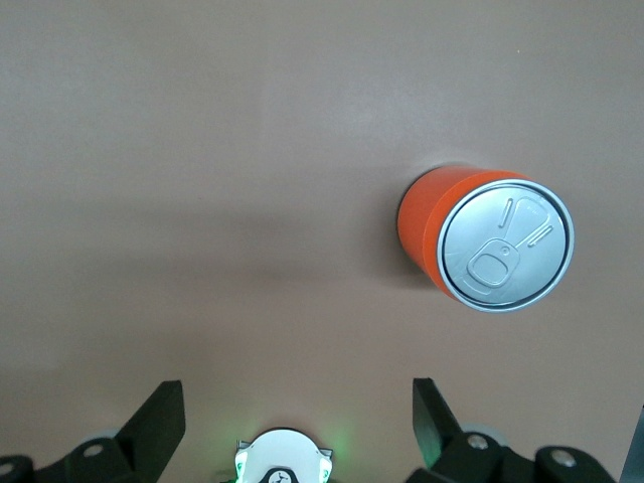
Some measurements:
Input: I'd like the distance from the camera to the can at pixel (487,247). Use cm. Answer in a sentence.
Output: I'd estimate 46.2 cm.
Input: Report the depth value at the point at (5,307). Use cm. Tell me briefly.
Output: Looks like 70.6 cm.
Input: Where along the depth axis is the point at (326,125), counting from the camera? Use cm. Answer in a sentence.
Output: The camera is 62.7 cm from the point at (326,125).
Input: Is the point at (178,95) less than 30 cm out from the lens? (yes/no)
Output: No
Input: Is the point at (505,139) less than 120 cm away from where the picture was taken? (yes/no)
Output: Yes
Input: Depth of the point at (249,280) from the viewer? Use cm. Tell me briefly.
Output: 69.0 cm, roughly.
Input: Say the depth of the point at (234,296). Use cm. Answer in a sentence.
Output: I'd say 69.8 cm.
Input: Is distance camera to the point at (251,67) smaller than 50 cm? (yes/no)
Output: No
